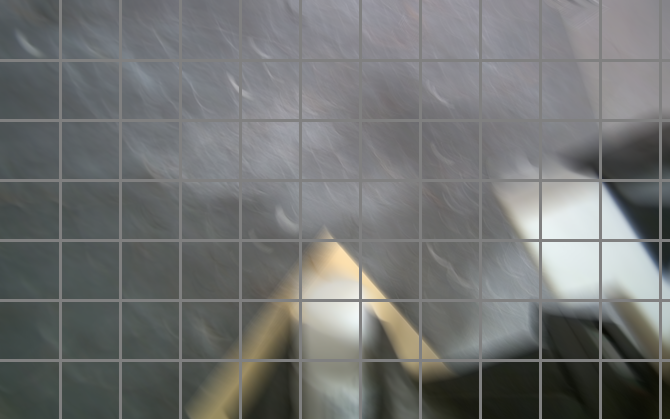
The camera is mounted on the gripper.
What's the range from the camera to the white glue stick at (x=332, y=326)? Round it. 6 cm.
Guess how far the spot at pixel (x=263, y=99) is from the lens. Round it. 13 cm.
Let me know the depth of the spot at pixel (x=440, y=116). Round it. 20 cm.
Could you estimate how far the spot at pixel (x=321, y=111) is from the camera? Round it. 14 cm.
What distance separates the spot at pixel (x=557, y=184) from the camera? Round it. 7 cm.
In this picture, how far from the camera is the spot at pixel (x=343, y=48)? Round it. 16 cm.
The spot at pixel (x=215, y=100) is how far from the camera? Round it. 11 cm.
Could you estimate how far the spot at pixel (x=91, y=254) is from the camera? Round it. 8 cm.
